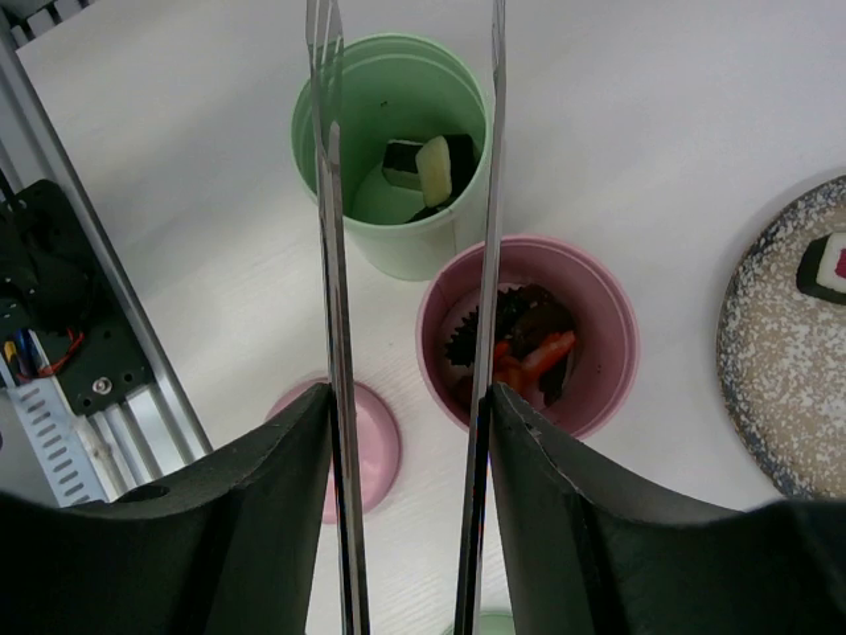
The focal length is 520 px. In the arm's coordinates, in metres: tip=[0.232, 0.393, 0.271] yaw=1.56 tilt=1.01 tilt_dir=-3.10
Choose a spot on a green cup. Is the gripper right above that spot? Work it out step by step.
Green cup: at (394, 258)
Going straight down, the gripper lands at: (426, 391)
Gap right in the picture ≈ -0.026 m
Gap up in the picture ≈ 0.084 m
Picture right, in the arm's axes = (cos(yaw), sin(yaw)) = (cos(1.56), sin(1.56)) = (0.011, 1.000)
Picture up, in the arm's axes = (-sin(yaw), cos(yaw)) = (-1.000, 0.011)
Move = gap right × picture right + gap up × picture up = -0.026 × (0.011, 1.000) + 0.084 × (-1.000, 0.011) = (-0.084, -0.025) m
Target = tip + move = (0.232, 0.393) + (-0.084, -0.025) = (0.148, 0.368) m
Distance to move = √((-0.084)² + (-0.025)²) = 0.088 m
Lined up (within 0.02 m)? 0.088 ≥ 0.02, so no
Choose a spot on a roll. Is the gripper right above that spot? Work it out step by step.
Roll: at (426, 164)
Going straight down, the gripper lands at: (426, 391)
Gap right in the picture ≈ -0.006 m
Gap up in the picture ≈ 0.147 m
Picture right, in the arm's axes = (cos(yaw), sin(yaw)) = (cos(1.56), sin(1.56)) = (0.011, 1.000)
Picture up, in the arm's axes = (-sin(yaw), cos(yaw)) = (-1.000, 0.011)
Move = gap right × picture right + gap up × picture up = -0.006 × (0.011, 1.000) + 0.147 × (-1.000, 0.011) = (-0.147, -0.004) m
Target = tip + move = (0.232, 0.393) + (-0.147, -0.004) = (0.085, 0.389) m
Distance to move = √((-0.147)² + (-0.004)²) = 0.147 m
Lined up (within 0.02 m)? 0.147 ≥ 0.02, so no
